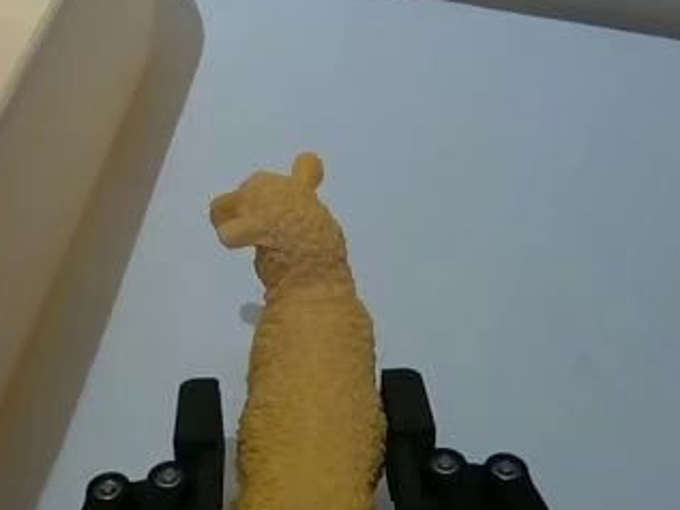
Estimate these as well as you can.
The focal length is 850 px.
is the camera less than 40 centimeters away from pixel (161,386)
yes
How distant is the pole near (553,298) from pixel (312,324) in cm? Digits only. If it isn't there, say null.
null
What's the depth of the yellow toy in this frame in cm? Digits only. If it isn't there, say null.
16.9
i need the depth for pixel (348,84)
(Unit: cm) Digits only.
27.5
